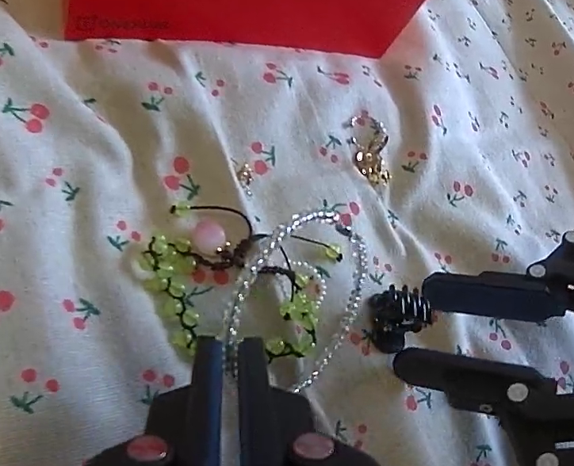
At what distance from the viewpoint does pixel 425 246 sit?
0.217m

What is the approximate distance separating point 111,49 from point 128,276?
0.101 m

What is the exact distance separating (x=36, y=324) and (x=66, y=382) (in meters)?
0.020

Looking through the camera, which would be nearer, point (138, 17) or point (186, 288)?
point (186, 288)

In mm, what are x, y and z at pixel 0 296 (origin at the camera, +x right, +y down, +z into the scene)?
(-85, 19, 128)

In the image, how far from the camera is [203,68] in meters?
0.199

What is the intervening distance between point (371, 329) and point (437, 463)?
6.0 centimetres

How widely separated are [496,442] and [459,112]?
178 mm

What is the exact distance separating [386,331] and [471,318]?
5.1 cm

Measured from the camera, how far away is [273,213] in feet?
0.620

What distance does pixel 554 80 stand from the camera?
35.2cm

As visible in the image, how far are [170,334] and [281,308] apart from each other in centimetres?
4.0

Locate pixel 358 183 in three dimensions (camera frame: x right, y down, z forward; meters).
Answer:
(0.032, -0.022, 0.215)

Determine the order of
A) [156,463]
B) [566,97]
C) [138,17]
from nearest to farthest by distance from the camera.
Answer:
[156,463]
[138,17]
[566,97]

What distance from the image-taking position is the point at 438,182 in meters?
0.234

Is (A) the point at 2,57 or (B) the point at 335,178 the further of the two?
(B) the point at 335,178

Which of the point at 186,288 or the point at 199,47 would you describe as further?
the point at 199,47

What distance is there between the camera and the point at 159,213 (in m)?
0.167

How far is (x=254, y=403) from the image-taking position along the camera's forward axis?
93 mm

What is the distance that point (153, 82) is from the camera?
0.601 feet

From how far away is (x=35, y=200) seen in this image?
0.146 m

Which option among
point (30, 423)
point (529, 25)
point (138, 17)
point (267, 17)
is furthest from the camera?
point (529, 25)

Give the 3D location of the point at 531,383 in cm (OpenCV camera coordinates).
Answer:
(8.1, 4.8, 14.0)
